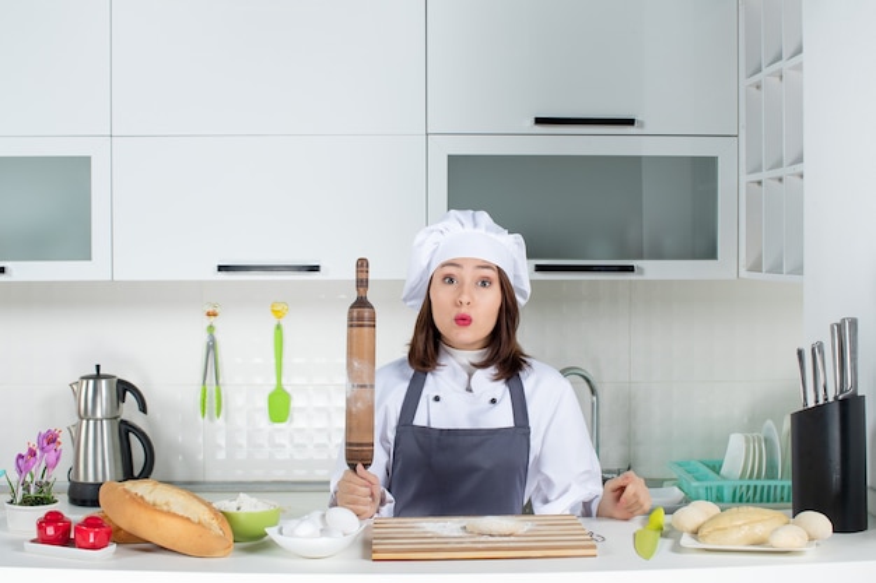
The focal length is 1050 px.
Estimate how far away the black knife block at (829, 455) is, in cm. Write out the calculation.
Edges: (832, 399), (835, 532)
Actual size across the line of sight ≈ 19.2 cm
Apparent size = √((835 - 832)² + (532 - 399)²) = 133 px
Depth = focal length × actual size / apparent size = 1050 × 19.2 / 133 = 151.6 cm
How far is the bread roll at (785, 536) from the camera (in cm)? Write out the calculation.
Edges: (768, 537), (809, 540)
Actual size across the line of sight ≈ 5.2 cm
Apparent size = √((809 - 768)² + (540 - 537)²) = 41 px
Depth = focal length × actual size / apparent size = 1050 × 5.2 / 41 = 133.2 cm
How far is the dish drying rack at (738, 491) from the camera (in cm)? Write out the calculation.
Edges: (674, 476), (792, 492)
Actual size across the line of sight ≈ 27.7 cm
Apparent size = √((792 - 674)² + (492 - 476)²) = 119 px
Depth = focal length × actual size / apparent size = 1050 × 27.7 / 119 = 244.4 cm
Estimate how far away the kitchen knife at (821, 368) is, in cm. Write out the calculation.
Edges: (816, 341), (822, 403)
Actual size across the line of sight ≈ 9.2 cm
Apparent size = √((822 - 816)² + (403 - 341)²) = 62 px
Depth = focal length × actual size / apparent size = 1050 × 9.2 / 62 = 155.8 cm
